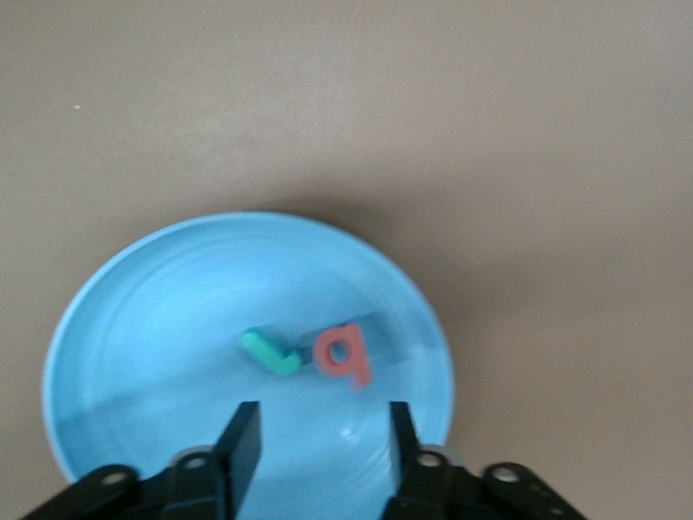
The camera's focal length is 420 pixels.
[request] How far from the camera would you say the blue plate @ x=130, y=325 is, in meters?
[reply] 0.210 m.
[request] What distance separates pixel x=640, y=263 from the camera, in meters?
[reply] 0.239 m.
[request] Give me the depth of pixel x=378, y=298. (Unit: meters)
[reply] 0.212 m.
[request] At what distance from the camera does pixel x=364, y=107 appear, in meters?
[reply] 0.206 m.
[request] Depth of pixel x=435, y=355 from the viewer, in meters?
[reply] 0.212 m.
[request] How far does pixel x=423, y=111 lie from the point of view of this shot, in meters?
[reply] 0.209 m.
